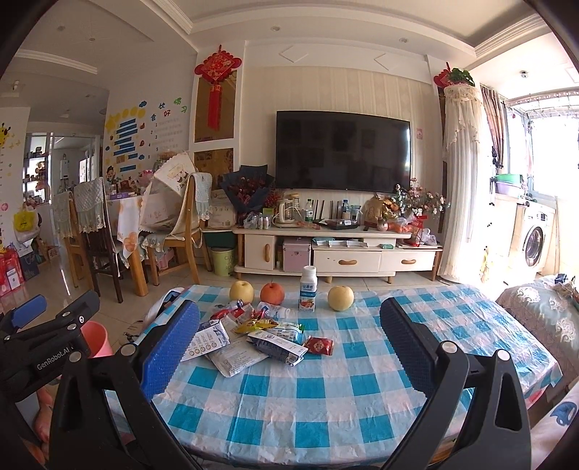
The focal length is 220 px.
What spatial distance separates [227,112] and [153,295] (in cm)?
174.3

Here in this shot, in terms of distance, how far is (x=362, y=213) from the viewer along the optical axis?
6.333 ft

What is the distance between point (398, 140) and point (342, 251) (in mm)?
1148

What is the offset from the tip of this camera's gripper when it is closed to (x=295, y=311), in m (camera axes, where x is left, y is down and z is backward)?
(-0.012, 0.184, -0.531)

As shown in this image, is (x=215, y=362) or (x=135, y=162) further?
(x=135, y=162)

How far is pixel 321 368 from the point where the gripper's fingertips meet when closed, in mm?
391

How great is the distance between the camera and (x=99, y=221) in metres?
1.064

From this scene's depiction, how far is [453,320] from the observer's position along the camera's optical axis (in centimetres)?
53.2

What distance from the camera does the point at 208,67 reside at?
5.396ft

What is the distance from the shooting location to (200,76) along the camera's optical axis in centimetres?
169.4

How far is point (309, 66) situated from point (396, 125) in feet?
3.246

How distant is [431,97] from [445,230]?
137.0 centimetres

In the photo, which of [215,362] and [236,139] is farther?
[236,139]

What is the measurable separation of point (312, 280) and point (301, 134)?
1.534 m

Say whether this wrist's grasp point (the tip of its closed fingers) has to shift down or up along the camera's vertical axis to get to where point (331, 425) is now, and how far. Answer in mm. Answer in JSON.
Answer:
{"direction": "down", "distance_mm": 285}

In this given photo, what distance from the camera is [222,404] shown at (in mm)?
317

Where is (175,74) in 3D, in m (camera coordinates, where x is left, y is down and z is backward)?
(1.286, -1.829, -1.713)

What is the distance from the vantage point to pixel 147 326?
0.545m

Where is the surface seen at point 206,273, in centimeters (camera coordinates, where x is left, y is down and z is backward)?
(80.0, 31.8, -197.5)

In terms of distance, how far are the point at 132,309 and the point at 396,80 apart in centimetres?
304.6

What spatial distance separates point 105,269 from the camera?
4.362 ft

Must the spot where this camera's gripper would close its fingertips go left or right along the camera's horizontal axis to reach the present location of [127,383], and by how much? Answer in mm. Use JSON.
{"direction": "left", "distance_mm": 52}

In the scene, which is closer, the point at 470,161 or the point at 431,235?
the point at 470,161

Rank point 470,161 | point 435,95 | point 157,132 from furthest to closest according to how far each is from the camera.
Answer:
point 157,132
point 435,95
point 470,161

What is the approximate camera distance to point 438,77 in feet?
4.817

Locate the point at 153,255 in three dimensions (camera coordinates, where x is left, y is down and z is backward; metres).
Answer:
(1.162, 0.133, -1.630)

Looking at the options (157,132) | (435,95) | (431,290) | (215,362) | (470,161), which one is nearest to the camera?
(215,362)
